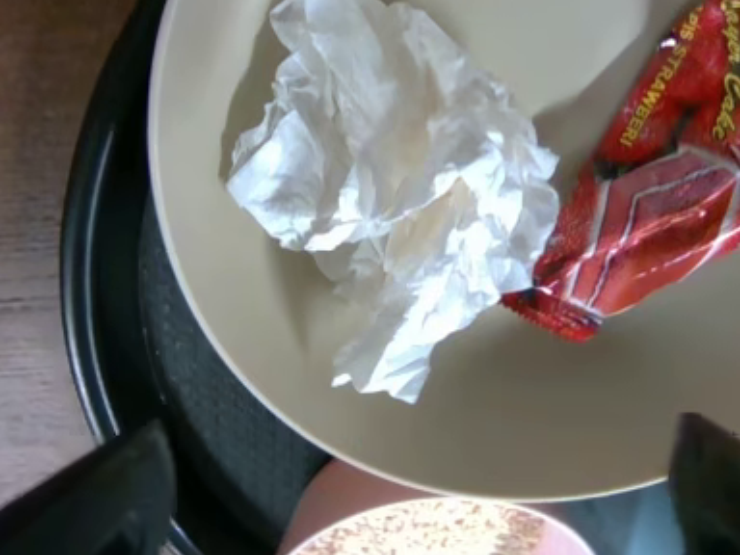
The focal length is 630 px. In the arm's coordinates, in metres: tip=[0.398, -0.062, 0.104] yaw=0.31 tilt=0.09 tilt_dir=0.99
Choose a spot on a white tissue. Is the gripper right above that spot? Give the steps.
White tissue: pixel (392, 166)
Spot straight below the gripper: (403, 272)
Gap right in the image ≈ -0.002 m
Gap up in the image ≈ 0.024 m
Image right, in the arm's axes = (cos(yaw), sin(yaw)) = (cos(0.31), sin(0.31)) = (0.952, 0.305)
Image up, in the arm's axes = (-sin(yaw), cos(yaw)) = (-0.305, 0.952)
Move = gap right × image right + gap up × image up = -0.002 × (0.952, 0.305) + 0.024 × (-0.305, 0.952) = (-0.009, 0.022) m
Goal = tip + move = (0.398, -0.062) + (-0.009, 0.022) = (0.389, -0.040) m
Length of the move = √((-0.009)² + 0.022²) = 0.024 m
Lined up (within 0.02 m)? 0.024 ≥ 0.02, so no
